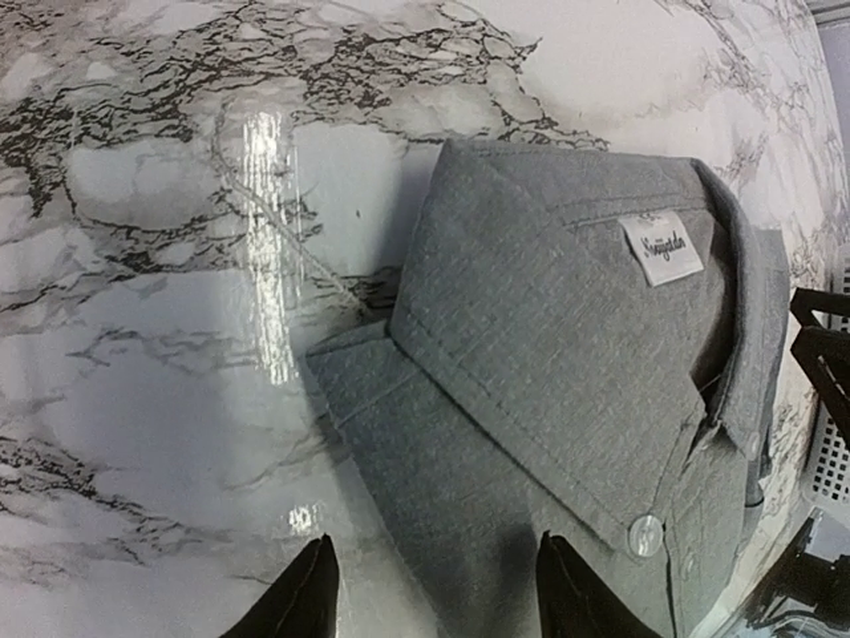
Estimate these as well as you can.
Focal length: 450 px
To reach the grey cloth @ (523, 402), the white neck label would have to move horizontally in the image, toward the left.
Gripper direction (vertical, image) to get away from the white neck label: down.
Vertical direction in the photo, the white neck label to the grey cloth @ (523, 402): down.
